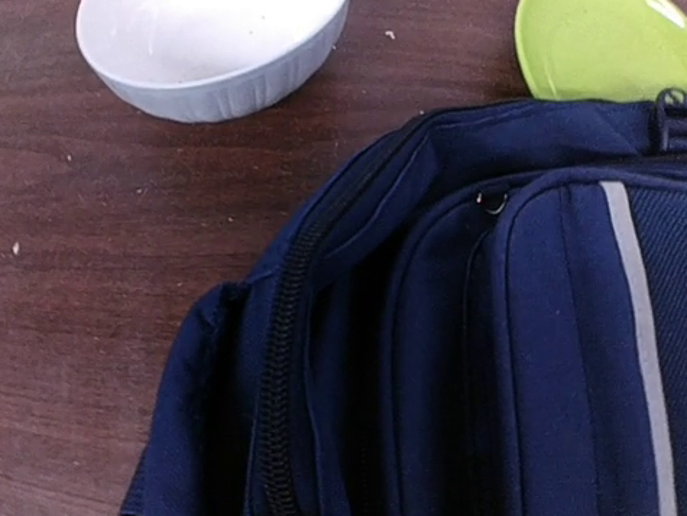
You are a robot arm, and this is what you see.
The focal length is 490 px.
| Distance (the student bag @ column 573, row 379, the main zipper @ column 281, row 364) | 8.0cm |
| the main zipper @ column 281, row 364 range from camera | 9.3cm |
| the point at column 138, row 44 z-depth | 19.6cm |
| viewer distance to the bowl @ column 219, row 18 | 21.6cm |
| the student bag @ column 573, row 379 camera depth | 12.0cm |
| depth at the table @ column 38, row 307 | 20.1cm |
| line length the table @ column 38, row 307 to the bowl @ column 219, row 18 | 16.3cm |
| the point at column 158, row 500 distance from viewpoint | 8.8cm |
